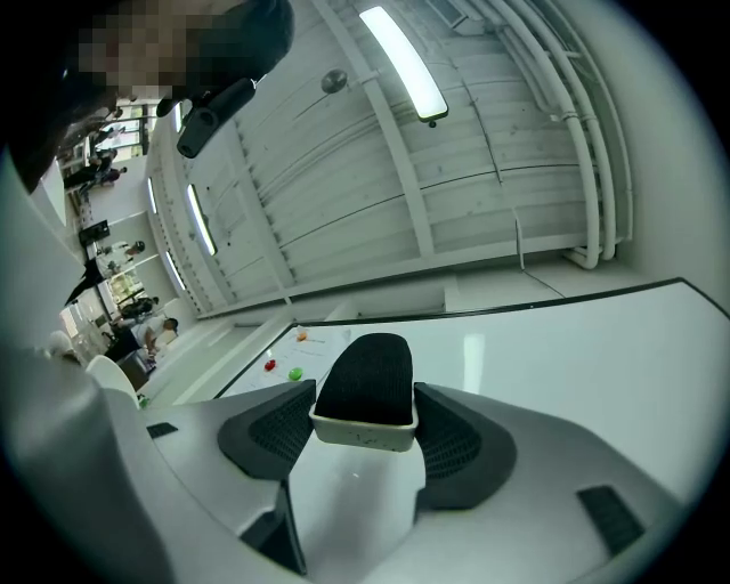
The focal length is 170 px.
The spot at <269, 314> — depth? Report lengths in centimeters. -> 221 centimeters
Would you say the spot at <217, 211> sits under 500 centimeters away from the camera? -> yes
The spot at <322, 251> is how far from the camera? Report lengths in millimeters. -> 1830 millimeters
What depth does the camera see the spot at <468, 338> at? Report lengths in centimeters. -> 26 centimeters
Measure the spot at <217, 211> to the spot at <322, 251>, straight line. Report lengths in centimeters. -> 216 centimeters
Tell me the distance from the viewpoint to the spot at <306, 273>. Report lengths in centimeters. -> 206 centimeters
